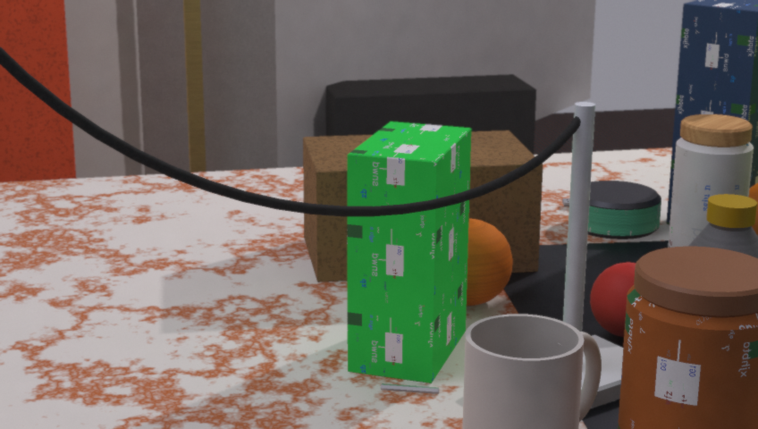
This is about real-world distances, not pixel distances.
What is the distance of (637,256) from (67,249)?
0.514 meters

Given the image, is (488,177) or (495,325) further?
(488,177)

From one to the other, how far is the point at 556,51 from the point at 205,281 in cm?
473.4

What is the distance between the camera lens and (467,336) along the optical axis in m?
0.763

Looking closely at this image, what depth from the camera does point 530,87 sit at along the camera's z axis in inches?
170.11

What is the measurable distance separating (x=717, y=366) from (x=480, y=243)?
33.2 cm

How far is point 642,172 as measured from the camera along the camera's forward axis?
4.694 feet

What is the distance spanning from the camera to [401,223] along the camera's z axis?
34.77 inches

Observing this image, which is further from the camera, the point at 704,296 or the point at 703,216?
the point at 703,216

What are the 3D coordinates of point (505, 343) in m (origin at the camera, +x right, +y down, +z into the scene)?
(0.078, 0.079, 0.798)

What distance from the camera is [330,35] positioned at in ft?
14.074

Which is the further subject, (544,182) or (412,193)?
(544,182)

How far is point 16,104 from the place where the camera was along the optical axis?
2.739 metres

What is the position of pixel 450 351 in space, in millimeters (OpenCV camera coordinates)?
(52, 101, 957)

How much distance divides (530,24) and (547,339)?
475.5cm

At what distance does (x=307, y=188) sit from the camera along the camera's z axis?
1.158 meters

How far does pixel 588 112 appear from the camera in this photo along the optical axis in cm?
83.9
